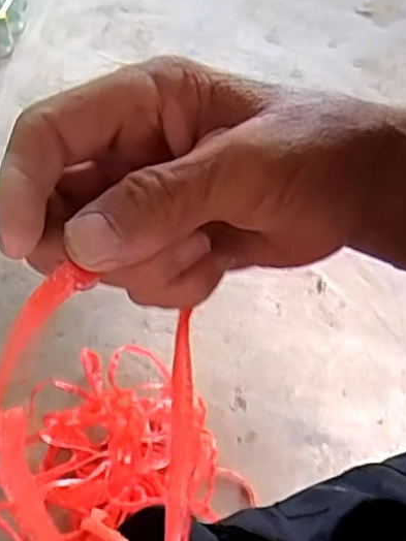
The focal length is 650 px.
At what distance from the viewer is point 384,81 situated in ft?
4.585

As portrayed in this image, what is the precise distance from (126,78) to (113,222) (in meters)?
0.053

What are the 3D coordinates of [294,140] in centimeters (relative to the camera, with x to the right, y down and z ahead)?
(2.9, -4.2, 21.3)

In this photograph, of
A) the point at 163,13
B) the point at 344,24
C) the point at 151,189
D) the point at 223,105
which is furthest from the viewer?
the point at 163,13

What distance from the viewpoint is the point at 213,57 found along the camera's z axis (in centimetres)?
148.4

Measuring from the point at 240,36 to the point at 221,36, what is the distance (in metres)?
0.072

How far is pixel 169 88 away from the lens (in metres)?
0.222

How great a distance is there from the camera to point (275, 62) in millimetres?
1453

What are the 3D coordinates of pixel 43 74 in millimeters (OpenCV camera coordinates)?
(-356, -436, 1416)

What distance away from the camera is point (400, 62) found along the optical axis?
4.559 feet

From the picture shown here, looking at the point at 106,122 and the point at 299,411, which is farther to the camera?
the point at 299,411

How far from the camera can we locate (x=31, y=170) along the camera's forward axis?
20.8 centimetres

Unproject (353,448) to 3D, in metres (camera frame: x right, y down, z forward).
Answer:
(0.193, 0.231, 0.855)

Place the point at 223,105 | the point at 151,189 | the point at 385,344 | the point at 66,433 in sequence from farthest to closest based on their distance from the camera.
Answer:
the point at 385,344 → the point at 66,433 → the point at 223,105 → the point at 151,189

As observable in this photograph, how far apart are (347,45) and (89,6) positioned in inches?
25.33

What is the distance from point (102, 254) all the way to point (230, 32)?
145.2cm

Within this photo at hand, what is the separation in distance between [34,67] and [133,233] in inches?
52.72

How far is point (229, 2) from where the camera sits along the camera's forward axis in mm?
1570

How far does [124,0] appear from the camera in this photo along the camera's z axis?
156.9 centimetres

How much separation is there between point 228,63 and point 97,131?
1.330 m

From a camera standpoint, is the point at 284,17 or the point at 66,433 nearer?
the point at 66,433

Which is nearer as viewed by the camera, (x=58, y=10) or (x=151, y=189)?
(x=151, y=189)

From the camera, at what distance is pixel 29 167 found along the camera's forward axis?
8.17 inches
